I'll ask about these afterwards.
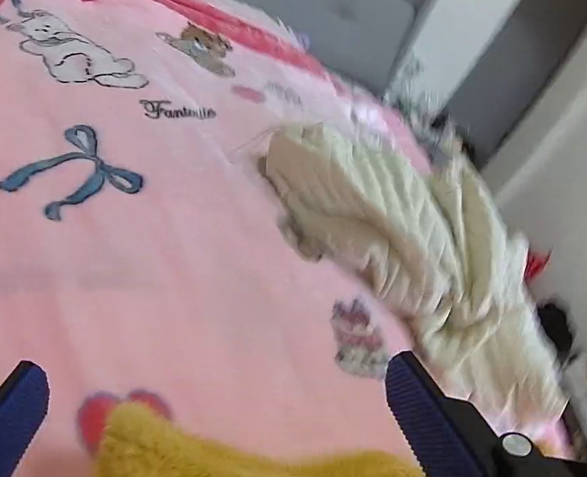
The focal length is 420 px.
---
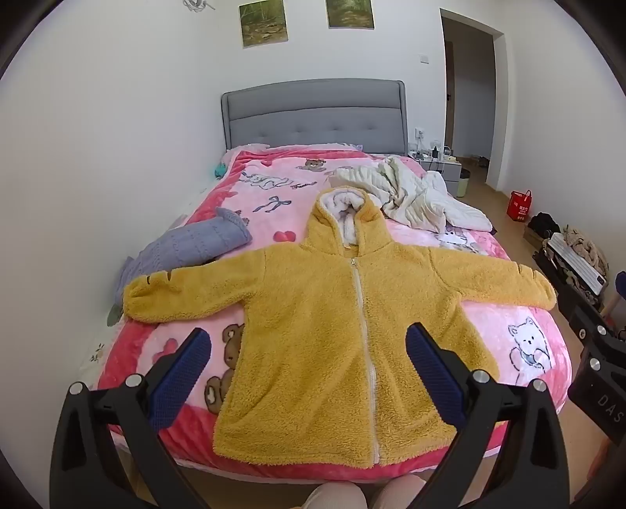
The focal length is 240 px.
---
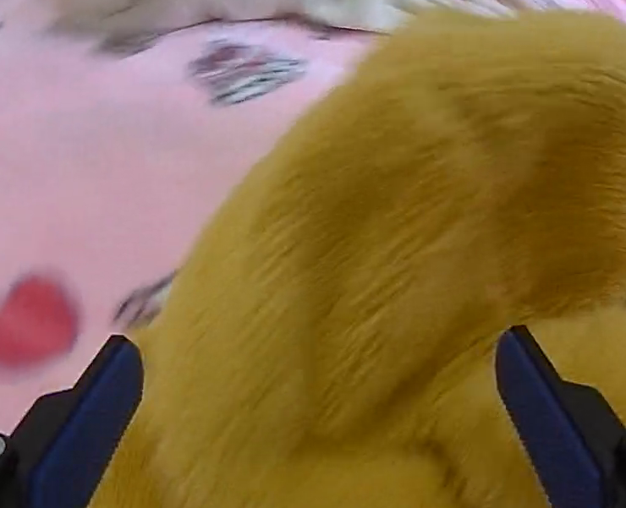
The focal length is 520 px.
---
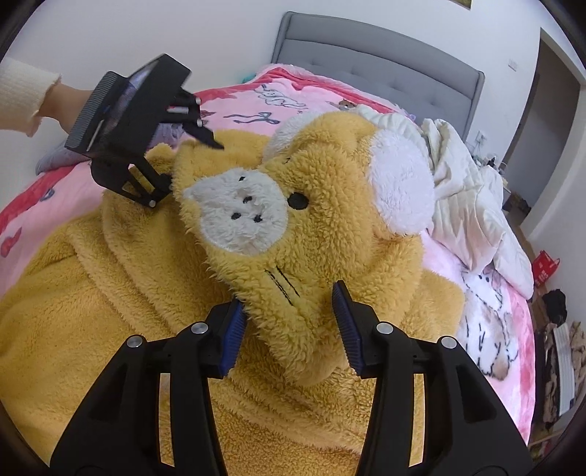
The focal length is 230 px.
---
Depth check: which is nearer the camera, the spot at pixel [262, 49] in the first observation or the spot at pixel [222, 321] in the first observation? Looks like the spot at pixel [222, 321] in the first observation.
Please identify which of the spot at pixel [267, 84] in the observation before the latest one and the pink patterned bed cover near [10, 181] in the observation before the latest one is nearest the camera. Closer: the pink patterned bed cover near [10, 181] in the observation before the latest one
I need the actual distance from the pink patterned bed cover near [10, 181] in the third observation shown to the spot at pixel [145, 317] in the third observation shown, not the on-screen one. Straight line: 20.1 cm.
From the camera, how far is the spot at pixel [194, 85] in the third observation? Close to 45.3 cm.
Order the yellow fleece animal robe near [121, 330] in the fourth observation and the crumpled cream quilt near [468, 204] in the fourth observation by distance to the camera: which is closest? The yellow fleece animal robe is closer to the camera.
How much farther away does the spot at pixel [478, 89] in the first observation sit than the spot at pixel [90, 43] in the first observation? That's about 178.9 cm.
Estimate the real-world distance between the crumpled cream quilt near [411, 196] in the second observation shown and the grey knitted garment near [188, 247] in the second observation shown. Roughly 81.9 cm in a straight line.
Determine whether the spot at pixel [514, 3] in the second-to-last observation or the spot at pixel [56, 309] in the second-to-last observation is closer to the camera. The nearer one is the spot at pixel [56, 309] in the second-to-last observation.
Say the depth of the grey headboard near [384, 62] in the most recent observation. Depth: 112.7 cm.
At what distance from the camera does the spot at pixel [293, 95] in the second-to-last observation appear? I'd estimate 43.6 cm.
